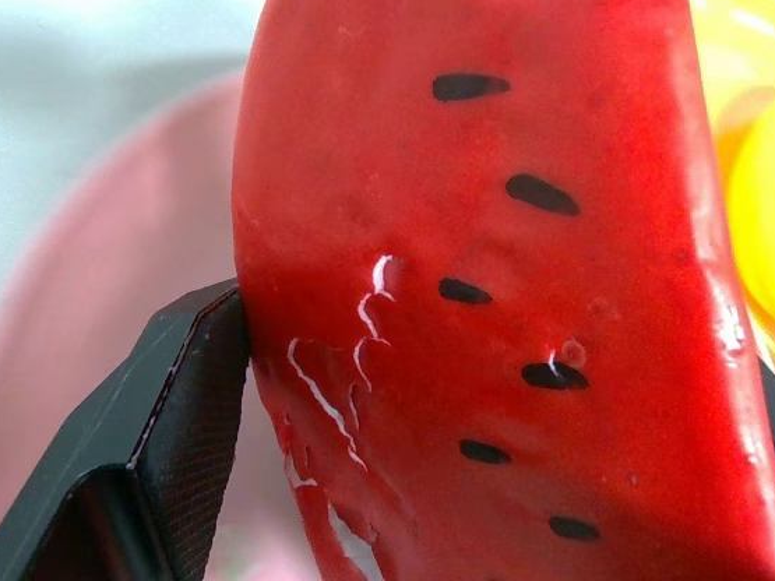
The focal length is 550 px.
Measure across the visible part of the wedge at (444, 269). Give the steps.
True size ≈ 6.6 cm
Edge pixels: (247, 311), (724, 210)
Size in pixels = √((724 − 247)² + (311 − 210)²) = 488 px
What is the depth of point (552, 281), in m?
0.06
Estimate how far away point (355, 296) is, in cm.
7.2
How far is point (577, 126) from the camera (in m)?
0.06
